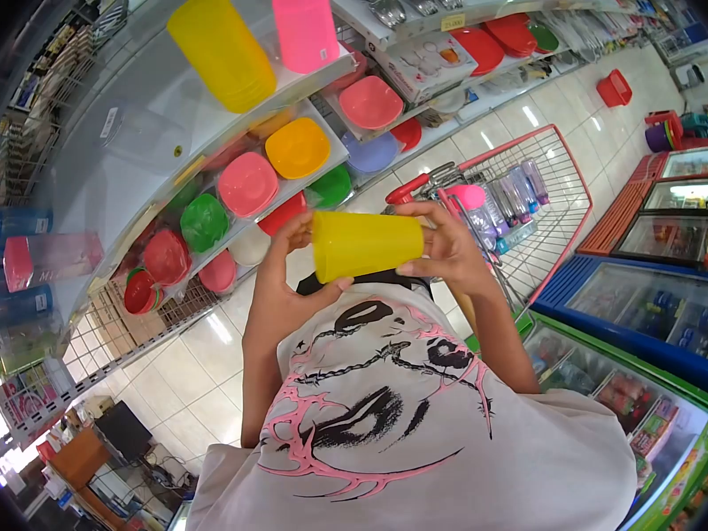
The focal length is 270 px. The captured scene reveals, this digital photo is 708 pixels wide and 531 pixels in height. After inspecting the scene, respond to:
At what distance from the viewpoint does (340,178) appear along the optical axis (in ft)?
3.549

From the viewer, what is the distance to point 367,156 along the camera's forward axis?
1011 mm

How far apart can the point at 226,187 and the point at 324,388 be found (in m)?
0.588

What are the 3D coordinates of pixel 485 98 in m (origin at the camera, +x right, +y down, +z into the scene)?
(0.704, -0.905, 1.150)

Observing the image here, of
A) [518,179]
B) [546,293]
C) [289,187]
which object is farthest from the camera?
[546,293]

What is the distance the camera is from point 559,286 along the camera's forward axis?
117.2 centimetres

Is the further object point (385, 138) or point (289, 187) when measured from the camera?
point (385, 138)

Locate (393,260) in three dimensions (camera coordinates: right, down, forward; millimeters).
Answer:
(45, -6, 304)

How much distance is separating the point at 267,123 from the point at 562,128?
6.786 ft

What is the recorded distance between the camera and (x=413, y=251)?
302 mm

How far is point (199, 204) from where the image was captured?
2.298 feet

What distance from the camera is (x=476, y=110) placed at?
117.4 centimetres

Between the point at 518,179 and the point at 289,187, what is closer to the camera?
the point at 289,187

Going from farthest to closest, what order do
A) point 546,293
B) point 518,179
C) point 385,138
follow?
point 546,293, point 385,138, point 518,179

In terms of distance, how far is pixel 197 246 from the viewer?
0.695m

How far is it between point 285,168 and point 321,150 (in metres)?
0.119

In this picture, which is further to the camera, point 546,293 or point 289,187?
point 546,293

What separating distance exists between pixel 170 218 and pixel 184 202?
64 mm

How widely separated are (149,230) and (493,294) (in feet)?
2.818

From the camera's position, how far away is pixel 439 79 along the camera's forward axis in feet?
1.908

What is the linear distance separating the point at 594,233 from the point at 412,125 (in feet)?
4.907

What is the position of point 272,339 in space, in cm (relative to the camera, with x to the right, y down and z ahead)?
(-9.3, 8.4, 29.5)

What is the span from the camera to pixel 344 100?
660 mm
